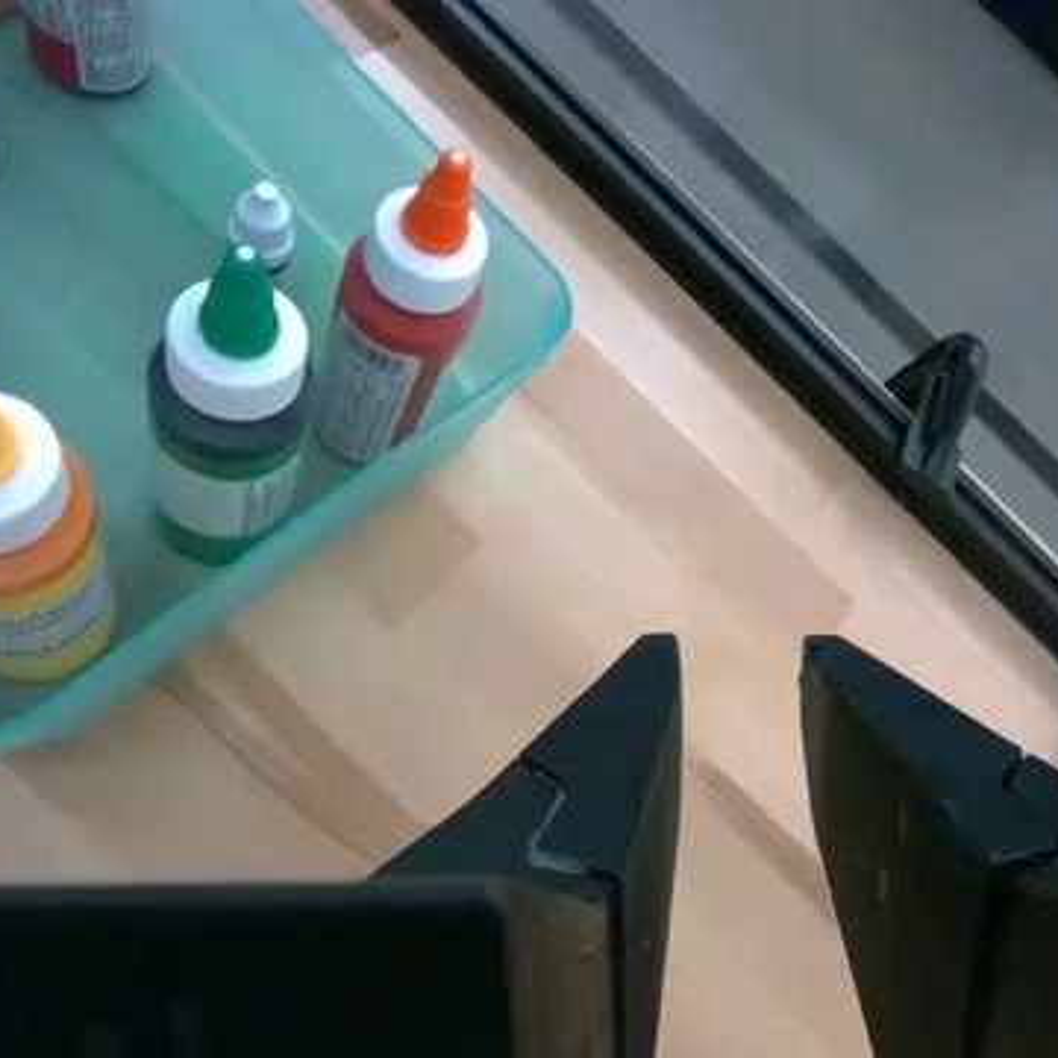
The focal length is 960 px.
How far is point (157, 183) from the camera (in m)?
0.302
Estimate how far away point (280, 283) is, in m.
0.304
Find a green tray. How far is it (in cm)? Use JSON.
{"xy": [69, 248], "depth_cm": 28.2}
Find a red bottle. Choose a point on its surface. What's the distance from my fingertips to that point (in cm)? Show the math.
Where the fingertips would meet: at (766, 691), depth ~ 10.9 cm
Red bottle: at (409, 307), depth ~ 22.4 cm
Ahead = object depth - fingertip depth = 22.4 - 10.9 = 11.5 cm
Right of the fingertips ~ -7.2 cm
Down from the fingertips ~ -7.0 cm
Straight-line distance = sqrt(ahead**2 + right**2 + down**2) = sqrt(11.5**2 + (-7.2)**2 + (-7.0)**2) = 15.3 cm
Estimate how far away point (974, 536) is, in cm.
37.8
